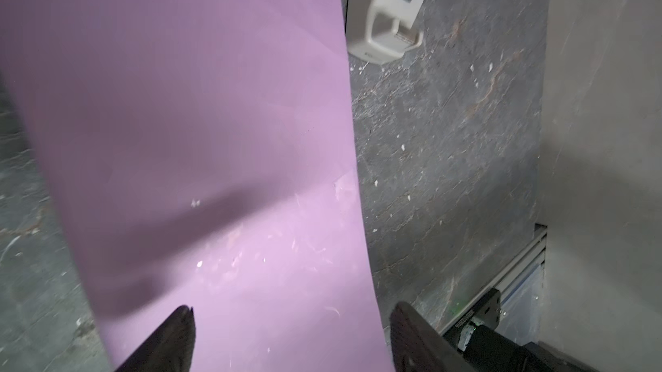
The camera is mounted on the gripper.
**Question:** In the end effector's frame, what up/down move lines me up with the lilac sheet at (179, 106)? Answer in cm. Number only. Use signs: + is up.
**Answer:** 6.2

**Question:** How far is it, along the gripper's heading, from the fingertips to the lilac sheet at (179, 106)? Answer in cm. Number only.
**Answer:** 3.7

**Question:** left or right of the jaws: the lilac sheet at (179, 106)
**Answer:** left

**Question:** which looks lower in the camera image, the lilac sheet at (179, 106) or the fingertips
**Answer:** the fingertips

